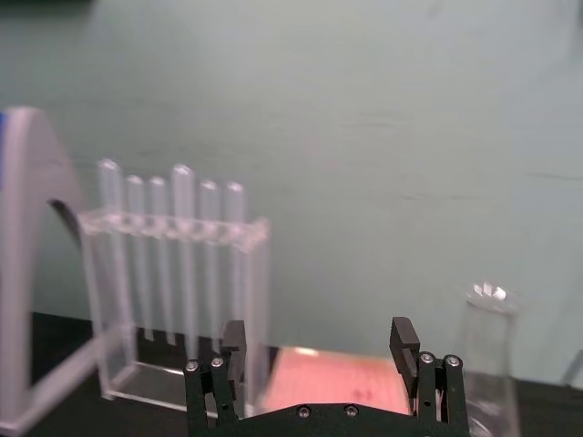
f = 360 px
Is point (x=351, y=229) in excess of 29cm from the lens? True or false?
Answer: True.
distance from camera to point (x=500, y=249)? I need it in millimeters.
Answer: About 675mm from the camera.
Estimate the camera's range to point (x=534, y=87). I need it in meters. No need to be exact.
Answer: Approximately 0.58m.
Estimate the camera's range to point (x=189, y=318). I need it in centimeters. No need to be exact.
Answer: Close to 34cm.
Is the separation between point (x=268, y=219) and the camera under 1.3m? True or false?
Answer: True.
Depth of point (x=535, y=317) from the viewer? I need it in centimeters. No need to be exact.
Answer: I'd estimate 71cm.
